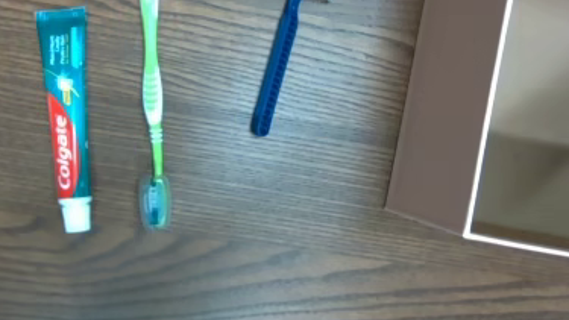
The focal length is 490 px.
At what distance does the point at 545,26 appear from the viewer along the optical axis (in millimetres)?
383

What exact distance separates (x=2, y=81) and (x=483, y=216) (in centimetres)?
35.2

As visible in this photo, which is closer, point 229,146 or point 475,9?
point 475,9

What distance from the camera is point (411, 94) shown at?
1.172 ft

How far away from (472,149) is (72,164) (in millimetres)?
235

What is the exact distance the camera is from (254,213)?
34.5 centimetres

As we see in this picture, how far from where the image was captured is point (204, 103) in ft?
1.103

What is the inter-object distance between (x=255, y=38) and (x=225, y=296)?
18.1 centimetres

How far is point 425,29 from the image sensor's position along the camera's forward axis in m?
0.356

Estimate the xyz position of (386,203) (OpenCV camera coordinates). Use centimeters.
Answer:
(7.1, 3.2, 36.1)

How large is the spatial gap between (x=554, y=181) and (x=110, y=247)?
12.94 inches

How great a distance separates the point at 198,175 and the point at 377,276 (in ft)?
0.489

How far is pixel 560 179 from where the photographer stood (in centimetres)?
38.9

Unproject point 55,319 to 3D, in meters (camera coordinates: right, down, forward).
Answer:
(-0.157, 0.109, 0.320)

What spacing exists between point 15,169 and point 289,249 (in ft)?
0.639

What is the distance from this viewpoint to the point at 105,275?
0.326m

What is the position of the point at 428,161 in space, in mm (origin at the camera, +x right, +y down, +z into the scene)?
(87, 1, 313)

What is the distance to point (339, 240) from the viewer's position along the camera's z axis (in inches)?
14.11

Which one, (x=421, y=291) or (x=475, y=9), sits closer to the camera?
(x=475, y=9)

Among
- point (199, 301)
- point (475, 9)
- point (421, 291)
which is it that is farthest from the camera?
point (421, 291)

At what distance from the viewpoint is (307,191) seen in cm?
35.3

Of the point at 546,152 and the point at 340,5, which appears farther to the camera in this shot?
the point at 546,152

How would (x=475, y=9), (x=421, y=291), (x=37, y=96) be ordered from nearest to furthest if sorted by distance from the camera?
(x=475, y=9) < (x=37, y=96) < (x=421, y=291)
